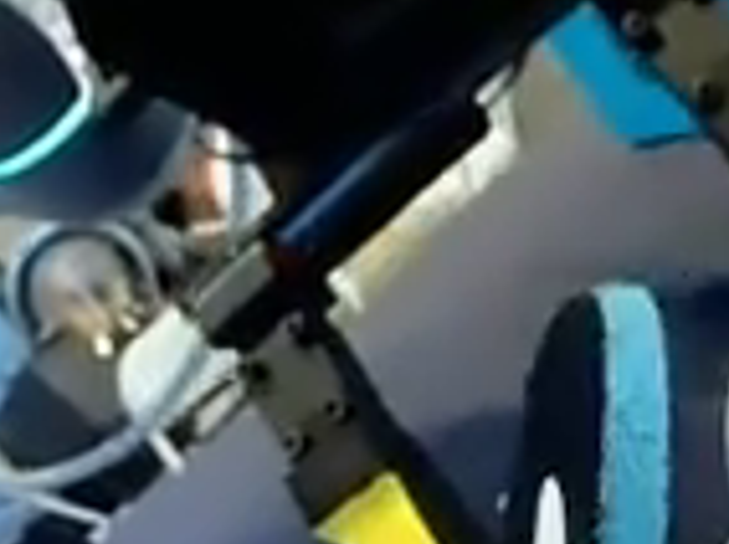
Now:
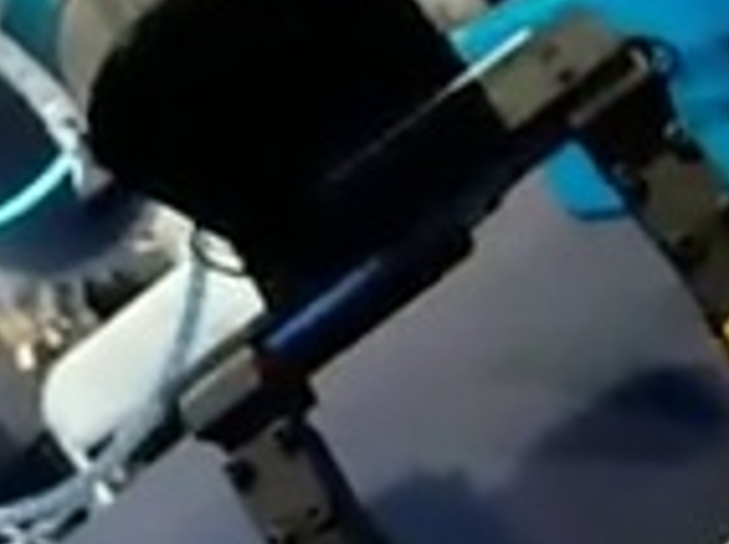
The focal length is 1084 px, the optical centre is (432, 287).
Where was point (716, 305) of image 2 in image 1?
out of view
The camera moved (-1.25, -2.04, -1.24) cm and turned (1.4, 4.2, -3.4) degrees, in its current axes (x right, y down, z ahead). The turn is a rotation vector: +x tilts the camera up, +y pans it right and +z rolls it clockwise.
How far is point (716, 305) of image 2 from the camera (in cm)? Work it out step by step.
In image 1: out of view, so can't triangulate
Depth by eye ≈ 20.4 cm
